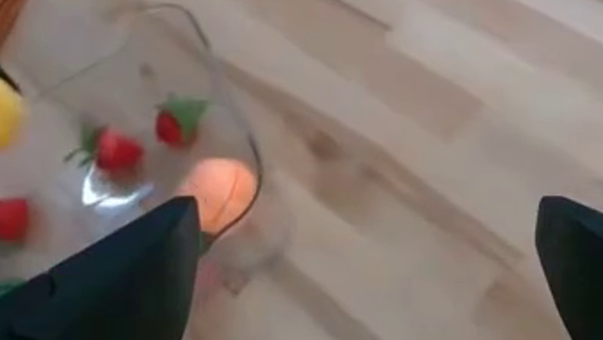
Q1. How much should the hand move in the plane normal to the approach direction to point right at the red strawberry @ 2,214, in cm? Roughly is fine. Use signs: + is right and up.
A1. -26, -16

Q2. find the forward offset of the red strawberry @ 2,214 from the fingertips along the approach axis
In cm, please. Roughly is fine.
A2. 29

